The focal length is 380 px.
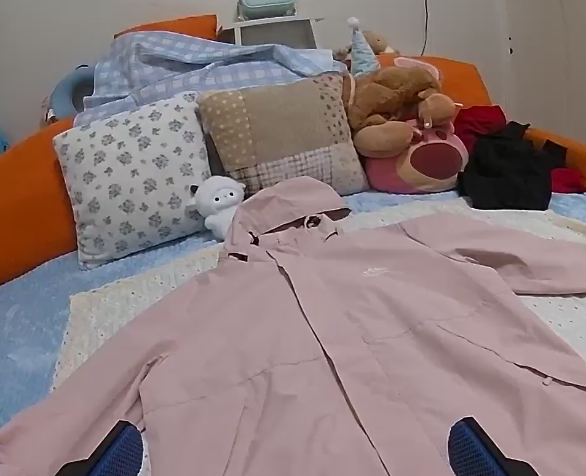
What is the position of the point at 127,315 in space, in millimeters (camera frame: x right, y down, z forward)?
(-322, 140, 680)

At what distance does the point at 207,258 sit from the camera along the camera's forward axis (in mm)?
830

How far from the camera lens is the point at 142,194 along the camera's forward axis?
35.37 inches

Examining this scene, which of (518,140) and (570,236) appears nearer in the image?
(570,236)

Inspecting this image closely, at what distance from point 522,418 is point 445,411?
9.5 cm

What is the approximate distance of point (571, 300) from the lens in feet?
1.647

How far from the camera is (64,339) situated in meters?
0.639

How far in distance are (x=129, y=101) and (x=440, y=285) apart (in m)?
0.982

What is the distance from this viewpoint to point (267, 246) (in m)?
0.789

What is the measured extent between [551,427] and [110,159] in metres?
1.024

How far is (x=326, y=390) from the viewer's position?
423 mm

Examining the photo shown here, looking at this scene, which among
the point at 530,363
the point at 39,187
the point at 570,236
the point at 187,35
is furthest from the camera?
the point at 187,35

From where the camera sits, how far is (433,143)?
1.034 metres

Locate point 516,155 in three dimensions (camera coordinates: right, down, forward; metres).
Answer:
(0.651, -0.276, 0.973)

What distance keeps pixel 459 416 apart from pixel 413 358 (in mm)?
108

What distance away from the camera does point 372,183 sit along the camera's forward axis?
110.6 cm

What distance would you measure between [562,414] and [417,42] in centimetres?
154.0

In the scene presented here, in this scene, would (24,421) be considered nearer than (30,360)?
Yes

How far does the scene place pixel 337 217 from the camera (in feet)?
2.982

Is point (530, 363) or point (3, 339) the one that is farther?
point (3, 339)

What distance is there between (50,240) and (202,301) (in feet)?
2.155

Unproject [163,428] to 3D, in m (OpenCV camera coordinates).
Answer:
(-0.162, 0.228, 0.405)

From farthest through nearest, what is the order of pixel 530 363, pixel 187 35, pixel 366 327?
pixel 187 35 > pixel 366 327 > pixel 530 363
